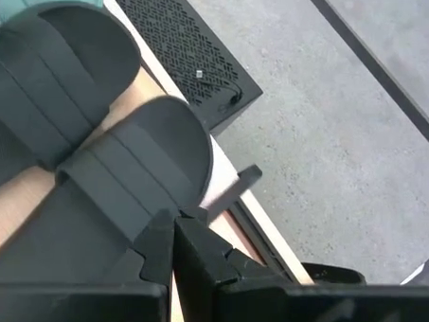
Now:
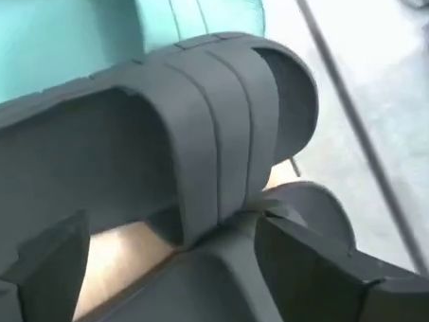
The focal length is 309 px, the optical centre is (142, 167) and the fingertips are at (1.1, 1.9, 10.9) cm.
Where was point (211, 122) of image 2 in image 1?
[17, 86]
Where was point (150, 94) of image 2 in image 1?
out of view
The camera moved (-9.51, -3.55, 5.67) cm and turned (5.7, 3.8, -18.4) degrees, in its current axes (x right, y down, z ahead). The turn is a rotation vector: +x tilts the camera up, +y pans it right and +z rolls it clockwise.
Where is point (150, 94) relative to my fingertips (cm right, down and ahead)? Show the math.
In image 1: out of view, so can't triangulate
Depth by eye: about 12.6 cm
Right of the camera = (x - centre x) * depth / focal length = (150 - 142) * 12.6 / 309 = 0.3 cm
Down from the camera = (y - centre y) * depth / focal length = (94 - 167) * 12.6 / 309 = -3.0 cm
From the fingertips = (right, down, depth) - fingertips = (0.3, -3.0, 12.6) - (1.1, 1.9, 10.9) = (-0.8, -4.9, 1.7) cm
Would closing now pinch that exact spot? no
